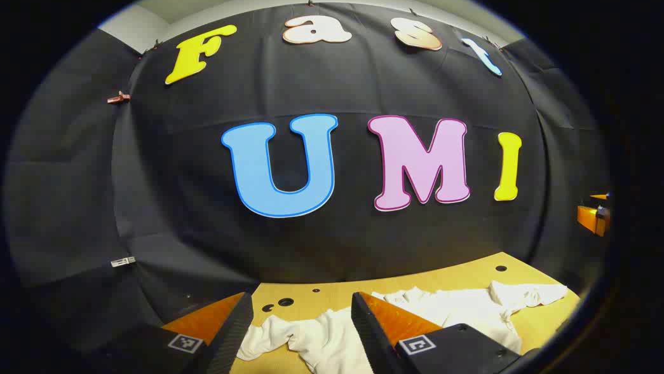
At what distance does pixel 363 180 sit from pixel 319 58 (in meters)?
0.47

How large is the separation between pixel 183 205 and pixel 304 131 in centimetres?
49.3

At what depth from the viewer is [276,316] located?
0.47 metres

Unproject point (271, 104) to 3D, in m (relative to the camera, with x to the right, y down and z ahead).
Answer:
(-0.168, -0.280, 0.538)

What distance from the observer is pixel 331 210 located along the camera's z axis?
60.1 centimetres

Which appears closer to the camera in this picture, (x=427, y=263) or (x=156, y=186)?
(x=156, y=186)

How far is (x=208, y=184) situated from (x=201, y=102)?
314 millimetres

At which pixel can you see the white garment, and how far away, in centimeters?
[343,347], 34.2 centimeters

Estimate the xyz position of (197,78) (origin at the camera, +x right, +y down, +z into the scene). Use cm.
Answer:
(-43.9, -44.8, 49.4)

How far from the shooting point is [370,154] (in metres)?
0.57

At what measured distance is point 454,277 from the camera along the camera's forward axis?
24.10 inches

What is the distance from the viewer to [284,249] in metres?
0.64

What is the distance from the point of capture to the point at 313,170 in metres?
0.57

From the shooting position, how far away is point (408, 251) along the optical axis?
65.0 centimetres

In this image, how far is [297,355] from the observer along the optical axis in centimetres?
31.9

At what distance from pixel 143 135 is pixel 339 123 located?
27.99 inches
